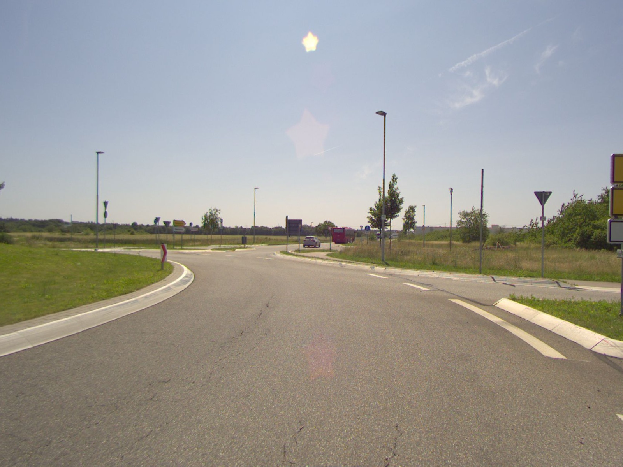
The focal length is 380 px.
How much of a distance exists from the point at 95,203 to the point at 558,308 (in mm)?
36131

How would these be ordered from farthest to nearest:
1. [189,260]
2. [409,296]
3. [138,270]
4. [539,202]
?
[189,260] > [539,202] > [138,270] > [409,296]

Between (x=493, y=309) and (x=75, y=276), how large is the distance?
899 centimetres

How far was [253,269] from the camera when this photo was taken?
13.8 meters

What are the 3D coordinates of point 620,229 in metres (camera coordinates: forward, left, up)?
(6.48, -5.41, 0.07)

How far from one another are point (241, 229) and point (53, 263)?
97.4 ft

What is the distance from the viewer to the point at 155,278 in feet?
30.2

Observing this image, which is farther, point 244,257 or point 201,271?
point 244,257

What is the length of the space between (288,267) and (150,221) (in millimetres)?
33528

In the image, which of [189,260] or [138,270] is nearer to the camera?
[138,270]

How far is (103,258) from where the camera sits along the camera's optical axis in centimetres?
1301

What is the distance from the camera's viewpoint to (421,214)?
4455 cm

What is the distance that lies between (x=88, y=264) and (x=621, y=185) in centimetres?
1250

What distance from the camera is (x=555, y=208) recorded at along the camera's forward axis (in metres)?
58.1

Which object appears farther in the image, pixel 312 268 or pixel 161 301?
pixel 312 268

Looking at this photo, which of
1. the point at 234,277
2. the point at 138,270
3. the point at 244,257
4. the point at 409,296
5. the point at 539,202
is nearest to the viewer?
the point at 409,296

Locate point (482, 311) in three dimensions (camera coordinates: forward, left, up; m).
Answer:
(7.14, -3.25, -1.43)

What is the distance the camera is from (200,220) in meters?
58.2

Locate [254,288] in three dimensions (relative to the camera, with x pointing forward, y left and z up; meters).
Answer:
(9.36, 1.37, -1.28)

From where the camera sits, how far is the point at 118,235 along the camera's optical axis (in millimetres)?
61681

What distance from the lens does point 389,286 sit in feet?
34.6

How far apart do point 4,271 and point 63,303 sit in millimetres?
3243

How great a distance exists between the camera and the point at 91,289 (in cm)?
738
